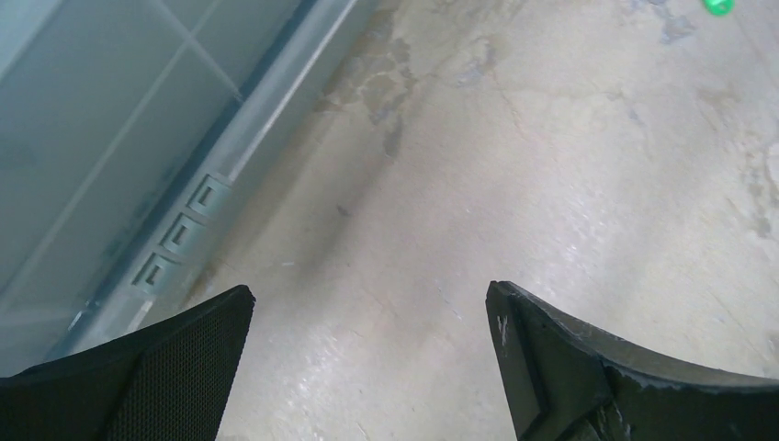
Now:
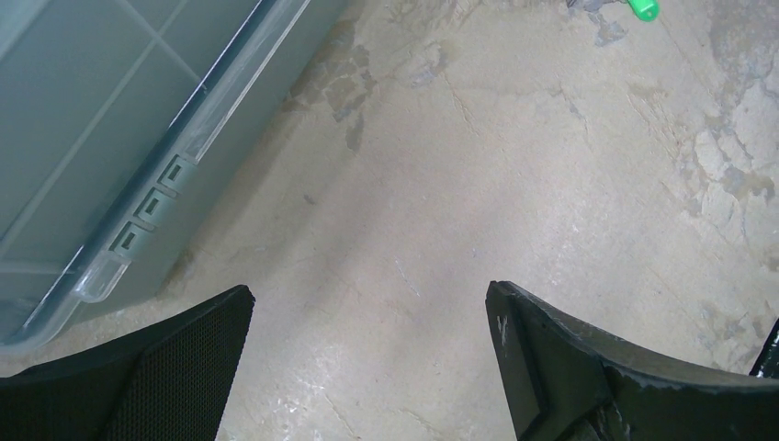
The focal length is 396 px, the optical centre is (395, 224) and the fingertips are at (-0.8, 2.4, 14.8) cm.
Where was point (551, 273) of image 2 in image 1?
[604, 297]
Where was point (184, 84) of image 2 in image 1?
[216, 92]
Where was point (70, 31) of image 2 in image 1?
[87, 36]
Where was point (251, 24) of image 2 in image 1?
[294, 21]
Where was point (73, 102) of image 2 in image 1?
[91, 122]
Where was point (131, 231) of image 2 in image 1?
[156, 263]
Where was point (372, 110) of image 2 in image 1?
[412, 112]
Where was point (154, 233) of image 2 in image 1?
[182, 265]
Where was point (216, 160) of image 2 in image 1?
[247, 173]
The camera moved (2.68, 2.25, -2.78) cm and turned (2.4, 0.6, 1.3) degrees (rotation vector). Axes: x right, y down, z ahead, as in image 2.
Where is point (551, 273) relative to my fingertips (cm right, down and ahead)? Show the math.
In image 1: (604, 297)
Lens distortion: small
Without the rotation = (604, 297) rotated by (-2.4, -0.6, -1.3) degrees = (602, 309)
Disparity in x = 602 - 551 = 51 px
Pixels from centre = 602 - 395 = 207 px
Depth = (focal length · move right - pixels from centre · move ahead) / disparity = (396 · 2.68 - 207 · (-2.78)) / 51 = (1061.28 - (-575.46)) / 51 = 1636.74 / 51 = 32.1 cm
Right of the camera = (x - centre x) · depth / focal length = (551 - 395) · 32.1 / 396 = 12.6 cm
Down from the camera = (y - centre y) · depth / focal length = (273 - 224) · 32.1 / 396 = 4.0 cm
Offset = (right, down, depth) - fingertips = (12.6, 4.0, 32.1) - (-0.8, 2.4, 14.8) = (13.4, 1.6, 17.3) cm
Between the fingers? no
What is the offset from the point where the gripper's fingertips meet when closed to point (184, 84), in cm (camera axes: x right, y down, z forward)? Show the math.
In image 1: (216, 92)
Lens distortion: small
Without the rotation = (216, 92) rotated by (-2.4, -0.6, -1.3) degrees = (211, 114)
Disparity in y = 114 - 84 = 30 px
Pixels from centre = 114 - 224 = -110 px
Depth = (focal length · move down - pixels from centre · move ahead) / disparity = (396 · 2.25 - (-110) · (-2.78)) / 30 = (891 - 305.8) / 30 = 585.2 / 30 = 19.5 cm
Right of the camera ≈ -10.5 cm
Down from the camera ≈ -7.0 cm
Offset = (right, down, depth) - fingertips = (-10.5, -7.0, 19.5) - (-0.8, 2.4, 14.8) = (-9.7, -9.4, 4.7) cm
Between the fingers? no
